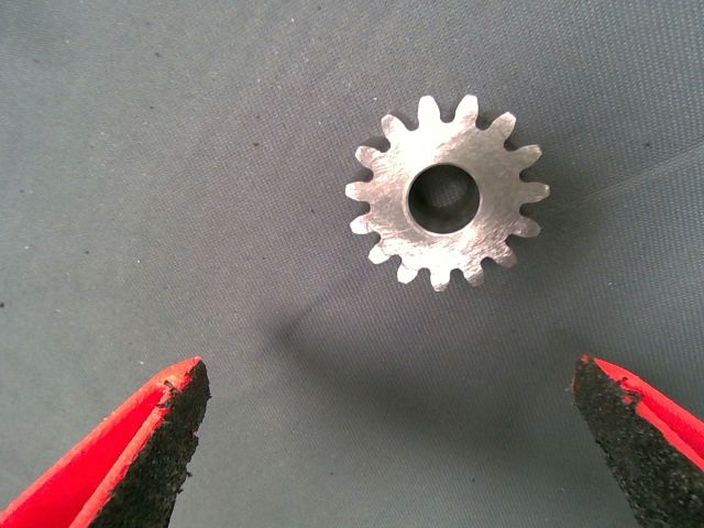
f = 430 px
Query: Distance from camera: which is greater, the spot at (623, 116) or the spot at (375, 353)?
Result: the spot at (375, 353)
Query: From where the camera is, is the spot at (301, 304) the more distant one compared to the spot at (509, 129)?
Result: yes
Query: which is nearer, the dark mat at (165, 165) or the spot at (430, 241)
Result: the spot at (430, 241)
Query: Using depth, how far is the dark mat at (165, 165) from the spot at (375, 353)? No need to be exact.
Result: 8 cm
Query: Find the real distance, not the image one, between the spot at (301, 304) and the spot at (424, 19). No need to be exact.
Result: 8 cm
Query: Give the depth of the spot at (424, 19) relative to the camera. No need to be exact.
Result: 10 cm
